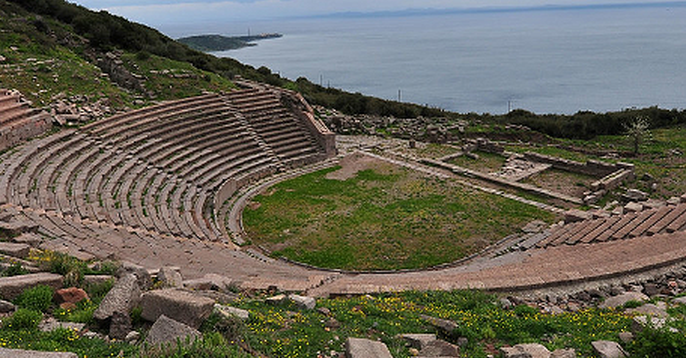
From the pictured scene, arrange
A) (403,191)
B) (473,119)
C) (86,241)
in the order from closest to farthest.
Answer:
(86,241) < (403,191) < (473,119)

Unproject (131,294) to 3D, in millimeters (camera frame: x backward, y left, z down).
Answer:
(-7408, 3150, 1719)

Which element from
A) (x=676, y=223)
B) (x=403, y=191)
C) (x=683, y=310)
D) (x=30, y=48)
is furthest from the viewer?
(x=30, y=48)

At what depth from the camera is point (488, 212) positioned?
20268mm

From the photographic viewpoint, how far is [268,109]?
30.1 meters

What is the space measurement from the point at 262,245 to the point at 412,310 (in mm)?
9694

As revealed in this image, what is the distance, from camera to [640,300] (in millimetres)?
10568

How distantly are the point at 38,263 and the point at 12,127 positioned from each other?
12897 millimetres

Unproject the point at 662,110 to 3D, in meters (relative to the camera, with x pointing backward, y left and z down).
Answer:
(-39.27, -24.67, -5.23)

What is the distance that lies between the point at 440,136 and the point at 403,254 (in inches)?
669

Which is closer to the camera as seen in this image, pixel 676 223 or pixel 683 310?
pixel 683 310

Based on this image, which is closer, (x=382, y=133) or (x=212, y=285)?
(x=212, y=285)

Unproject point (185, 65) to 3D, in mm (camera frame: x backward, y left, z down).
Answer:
(-34872, 10732, -7695)

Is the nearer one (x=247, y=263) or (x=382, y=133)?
(x=247, y=263)

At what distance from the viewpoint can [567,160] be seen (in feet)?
88.2

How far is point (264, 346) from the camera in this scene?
6.63 meters

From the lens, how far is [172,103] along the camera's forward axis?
27.6m

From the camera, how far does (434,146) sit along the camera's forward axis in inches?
1231

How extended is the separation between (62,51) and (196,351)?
31.9 m

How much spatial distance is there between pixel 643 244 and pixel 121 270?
44.8 feet

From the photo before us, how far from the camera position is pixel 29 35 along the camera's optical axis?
99.0 ft

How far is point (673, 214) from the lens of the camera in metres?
16.4

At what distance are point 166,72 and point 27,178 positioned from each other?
16.8m
